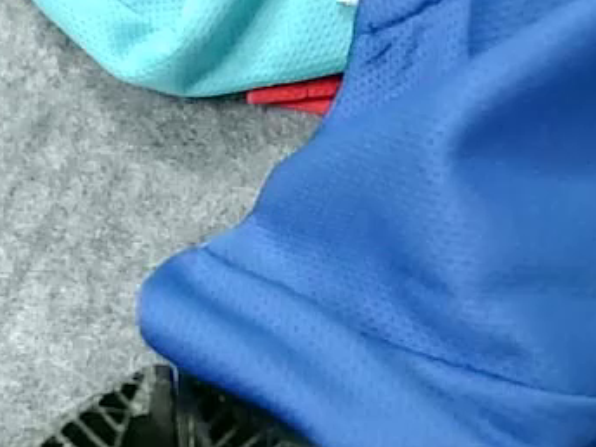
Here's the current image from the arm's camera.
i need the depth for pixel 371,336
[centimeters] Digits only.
11.1
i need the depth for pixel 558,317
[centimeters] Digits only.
10.5
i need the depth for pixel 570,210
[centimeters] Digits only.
10.6
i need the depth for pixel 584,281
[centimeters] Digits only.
10.6
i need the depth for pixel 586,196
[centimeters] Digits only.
10.7
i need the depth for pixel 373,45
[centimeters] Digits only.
14.3
